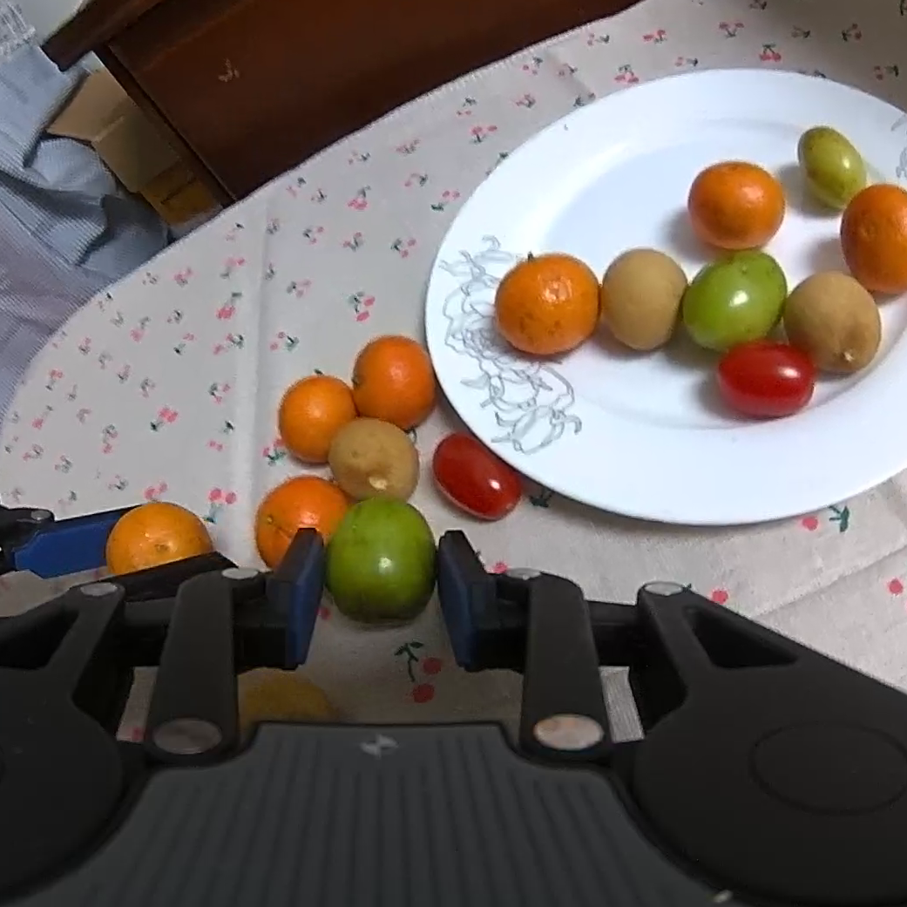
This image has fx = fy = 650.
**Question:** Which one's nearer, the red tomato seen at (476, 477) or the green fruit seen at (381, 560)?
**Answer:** green fruit

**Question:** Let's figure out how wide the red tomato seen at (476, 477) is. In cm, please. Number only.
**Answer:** 2

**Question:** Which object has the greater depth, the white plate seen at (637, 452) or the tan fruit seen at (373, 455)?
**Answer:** tan fruit

